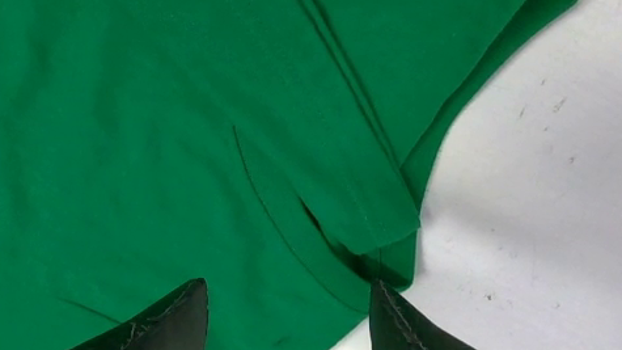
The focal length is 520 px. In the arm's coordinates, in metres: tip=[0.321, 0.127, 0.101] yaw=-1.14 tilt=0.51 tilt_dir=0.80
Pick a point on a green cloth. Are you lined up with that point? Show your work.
Green cloth: at (130, 106)
Spot straight below the gripper: (333, 195)
Error right in the picture: about -0.094 m
Error up in the picture: about 0.035 m
Picture right, in the arm's axes = (cos(yaw), sin(yaw)) = (cos(-1.14), sin(-1.14)) = (0.418, -0.909)
Picture up, in the arm's axes = (-sin(yaw), cos(yaw)) = (0.909, 0.418)
Move = error right * picture right + error up * picture up = -0.094 * (0.418, -0.909) + 0.035 * (0.909, 0.418) = (-0.007, 0.100) m
Goal = tip + move = (0.321, 0.127) + (-0.007, 0.100) = (0.314, 0.227) m
Length of the move = sqrt((-0.007)^2 + 0.100^2) = 0.100 m
Lined up (within 0.02 m)? 0.100 >= 0.02, so no
